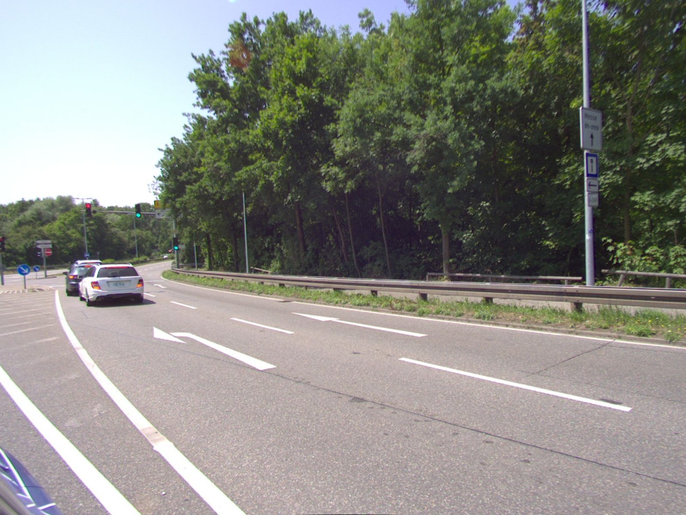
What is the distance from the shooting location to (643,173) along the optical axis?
13.1 metres

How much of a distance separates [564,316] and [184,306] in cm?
1146

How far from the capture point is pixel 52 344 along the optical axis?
808cm

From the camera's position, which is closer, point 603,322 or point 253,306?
point 603,322

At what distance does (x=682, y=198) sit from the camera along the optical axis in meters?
10.3

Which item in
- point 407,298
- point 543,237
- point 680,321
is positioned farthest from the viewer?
point 543,237

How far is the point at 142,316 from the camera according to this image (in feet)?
39.3

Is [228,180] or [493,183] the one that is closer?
[493,183]

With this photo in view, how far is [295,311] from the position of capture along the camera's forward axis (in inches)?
486

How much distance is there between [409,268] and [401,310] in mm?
7308

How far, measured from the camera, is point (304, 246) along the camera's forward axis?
2374 centimetres

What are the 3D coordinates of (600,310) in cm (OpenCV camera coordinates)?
(562, 112, 924)

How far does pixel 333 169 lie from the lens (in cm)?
1655

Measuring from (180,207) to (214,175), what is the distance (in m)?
5.96

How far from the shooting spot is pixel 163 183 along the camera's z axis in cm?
3134

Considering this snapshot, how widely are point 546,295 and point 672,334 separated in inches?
90.4

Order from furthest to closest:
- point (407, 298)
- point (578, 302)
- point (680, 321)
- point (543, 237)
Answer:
point (543, 237) → point (407, 298) → point (578, 302) → point (680, 321)

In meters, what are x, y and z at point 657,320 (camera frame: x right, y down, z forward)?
(5.44, 1.06, 7.28)

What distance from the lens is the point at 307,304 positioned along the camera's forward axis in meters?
14.6

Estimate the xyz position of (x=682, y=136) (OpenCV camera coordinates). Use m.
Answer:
(8.80, -3.04, 10.91)

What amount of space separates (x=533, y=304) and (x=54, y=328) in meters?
11.7

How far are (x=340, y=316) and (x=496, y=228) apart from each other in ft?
24.5

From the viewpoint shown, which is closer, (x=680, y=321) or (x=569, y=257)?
(x=680, y=321)
